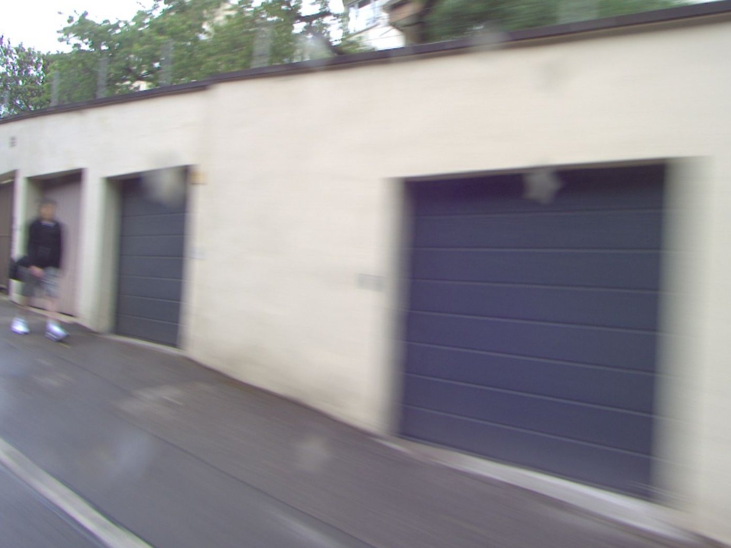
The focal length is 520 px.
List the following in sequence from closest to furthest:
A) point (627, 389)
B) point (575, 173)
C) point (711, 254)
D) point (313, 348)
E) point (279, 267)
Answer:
point (711, 254) → point (627, 389) → point (575, 173) → point (313, 348) → point (279, 267)

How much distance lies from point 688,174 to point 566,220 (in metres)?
0.86

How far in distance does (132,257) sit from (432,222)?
17.4ft

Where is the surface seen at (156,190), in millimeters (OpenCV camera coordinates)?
(-2888, -1110, 7524)

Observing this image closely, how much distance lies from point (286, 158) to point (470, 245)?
220 cm

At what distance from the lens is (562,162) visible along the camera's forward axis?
12.0ft

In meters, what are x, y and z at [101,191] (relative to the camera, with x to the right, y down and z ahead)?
(-3.91, -1.18, 8.13)

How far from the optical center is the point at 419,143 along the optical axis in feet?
14.6

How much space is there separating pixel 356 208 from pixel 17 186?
1090cm

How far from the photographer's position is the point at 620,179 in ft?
11.6

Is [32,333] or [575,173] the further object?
[32,333]

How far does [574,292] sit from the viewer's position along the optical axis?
3717 millimetres

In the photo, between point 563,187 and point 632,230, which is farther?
point 563,187

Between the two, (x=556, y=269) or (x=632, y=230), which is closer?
(x=632, y=230)

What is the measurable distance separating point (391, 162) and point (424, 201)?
449 mm

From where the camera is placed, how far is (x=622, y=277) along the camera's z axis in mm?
3512

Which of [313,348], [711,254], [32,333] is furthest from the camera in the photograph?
[32,333]

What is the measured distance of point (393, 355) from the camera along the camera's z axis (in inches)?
184

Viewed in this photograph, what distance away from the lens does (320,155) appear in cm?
511

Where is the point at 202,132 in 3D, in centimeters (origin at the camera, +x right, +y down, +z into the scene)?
(-193, -163, 643)

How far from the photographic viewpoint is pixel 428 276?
14.9 ft

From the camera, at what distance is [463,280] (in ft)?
14.1

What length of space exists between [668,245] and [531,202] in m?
1.05
